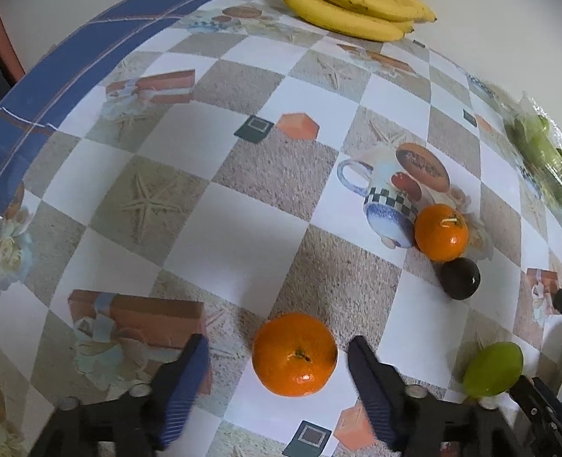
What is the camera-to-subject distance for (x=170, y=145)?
16.9 centimetres

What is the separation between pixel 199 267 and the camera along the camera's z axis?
0.463 ft

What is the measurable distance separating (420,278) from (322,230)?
7.2 cm

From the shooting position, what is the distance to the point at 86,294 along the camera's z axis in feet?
0.414

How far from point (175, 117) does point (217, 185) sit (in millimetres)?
75

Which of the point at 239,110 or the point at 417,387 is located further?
the point at 239,110

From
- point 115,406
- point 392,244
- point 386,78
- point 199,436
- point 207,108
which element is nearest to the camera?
point 115,406

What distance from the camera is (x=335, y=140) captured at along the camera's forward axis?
0.184 meters

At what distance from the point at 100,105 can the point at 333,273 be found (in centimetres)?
24.4

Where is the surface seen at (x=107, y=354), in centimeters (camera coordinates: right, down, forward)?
(-10.1, 6.8, 11.5)

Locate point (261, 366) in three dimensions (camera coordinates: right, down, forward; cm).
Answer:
(-0.8, 5.8, 10.1)

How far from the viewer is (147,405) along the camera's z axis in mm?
58

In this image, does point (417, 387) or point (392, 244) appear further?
point (392, 244)

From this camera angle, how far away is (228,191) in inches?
6.29

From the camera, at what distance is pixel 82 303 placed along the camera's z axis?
0.406ft

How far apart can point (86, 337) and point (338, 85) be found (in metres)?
0.269

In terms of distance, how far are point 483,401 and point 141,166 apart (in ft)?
0.998

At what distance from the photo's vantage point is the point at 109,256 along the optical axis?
0.137 meters

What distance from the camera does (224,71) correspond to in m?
0.203

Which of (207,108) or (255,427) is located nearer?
(255,427)

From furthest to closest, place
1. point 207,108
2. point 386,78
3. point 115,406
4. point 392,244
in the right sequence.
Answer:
point 386,78
point 207,108
point 392,244
point 115,406

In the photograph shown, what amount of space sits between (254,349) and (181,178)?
114mm

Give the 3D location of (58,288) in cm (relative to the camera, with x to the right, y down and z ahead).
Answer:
(-14.5, 3.2, 12.4)
